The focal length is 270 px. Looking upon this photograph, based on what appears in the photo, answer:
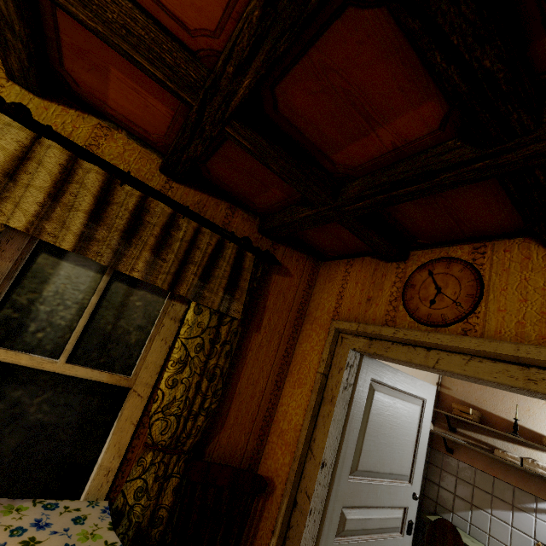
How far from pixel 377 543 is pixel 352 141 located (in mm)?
2720

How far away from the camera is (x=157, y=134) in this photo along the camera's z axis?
1716 mm

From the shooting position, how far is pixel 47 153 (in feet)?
4.55

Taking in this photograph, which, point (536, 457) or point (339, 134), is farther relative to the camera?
point (536, 457)

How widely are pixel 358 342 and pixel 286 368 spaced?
0.75 metres

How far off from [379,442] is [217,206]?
2.18 metres

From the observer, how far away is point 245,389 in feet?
7.12

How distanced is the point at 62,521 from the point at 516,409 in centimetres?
405

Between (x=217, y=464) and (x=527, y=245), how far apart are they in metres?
2.25

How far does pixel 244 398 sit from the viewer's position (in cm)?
216

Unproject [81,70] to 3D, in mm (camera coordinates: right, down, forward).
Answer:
(-997, -1055, 1421)

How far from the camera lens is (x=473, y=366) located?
1.36 m

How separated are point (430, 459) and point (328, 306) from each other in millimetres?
2896

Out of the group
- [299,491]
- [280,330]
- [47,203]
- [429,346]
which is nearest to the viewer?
[47,203]

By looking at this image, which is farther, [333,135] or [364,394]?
[364,394]

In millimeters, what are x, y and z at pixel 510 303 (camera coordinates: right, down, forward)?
(1181, 151, 1357)

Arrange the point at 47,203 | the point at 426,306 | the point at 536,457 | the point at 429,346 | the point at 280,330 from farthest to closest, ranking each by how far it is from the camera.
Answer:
1. the point at 536,457
2. the point at 280,330
3. the point at 426,306
4. the point at 429,346
5. the point at 47,203

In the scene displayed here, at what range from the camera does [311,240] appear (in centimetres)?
240

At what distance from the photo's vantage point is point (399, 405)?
87.6 inches

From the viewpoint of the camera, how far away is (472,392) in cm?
349

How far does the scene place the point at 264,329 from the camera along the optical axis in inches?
90.3

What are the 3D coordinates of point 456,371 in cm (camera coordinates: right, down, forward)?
(95, 51, 140)

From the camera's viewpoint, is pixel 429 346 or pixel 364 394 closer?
pixel 429 346
